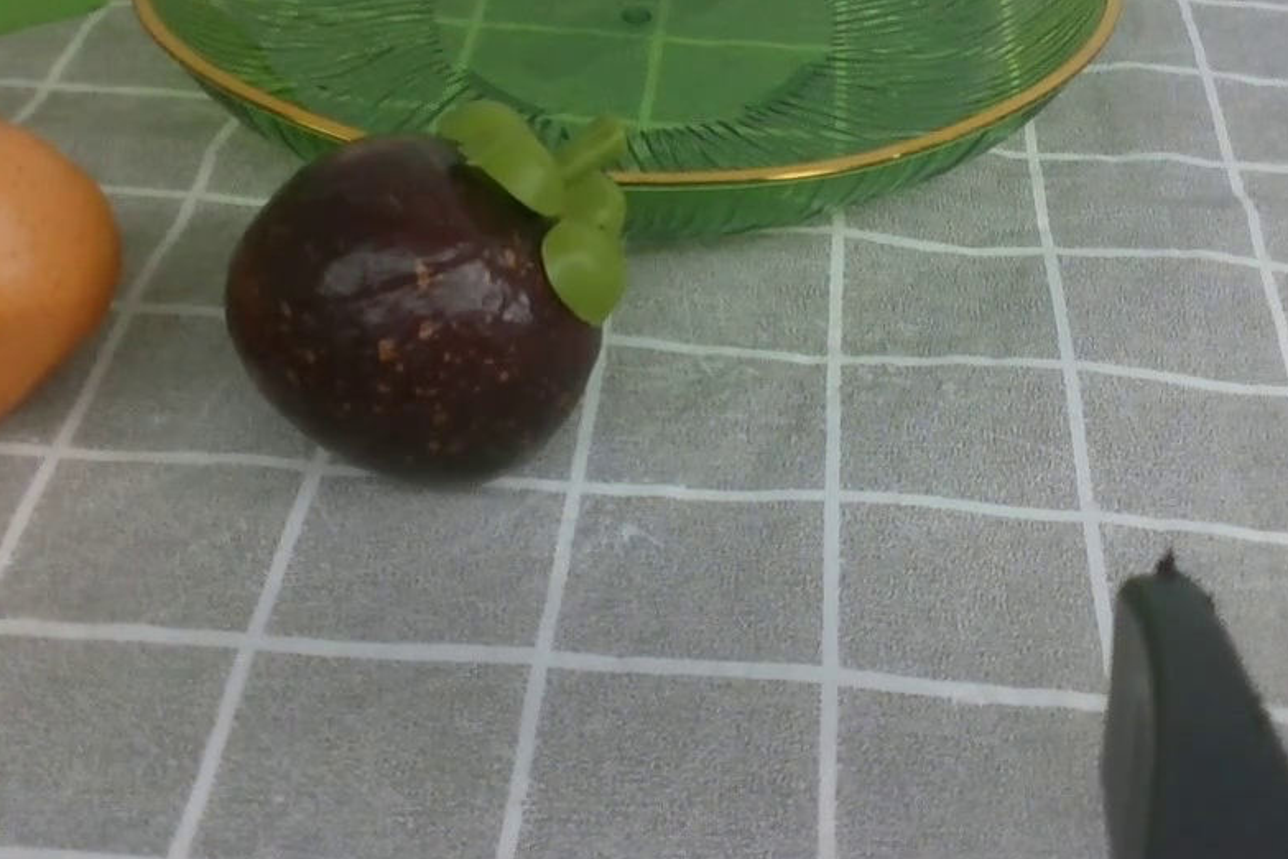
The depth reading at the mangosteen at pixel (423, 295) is 244 mm.
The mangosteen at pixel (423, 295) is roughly 67 mm across.
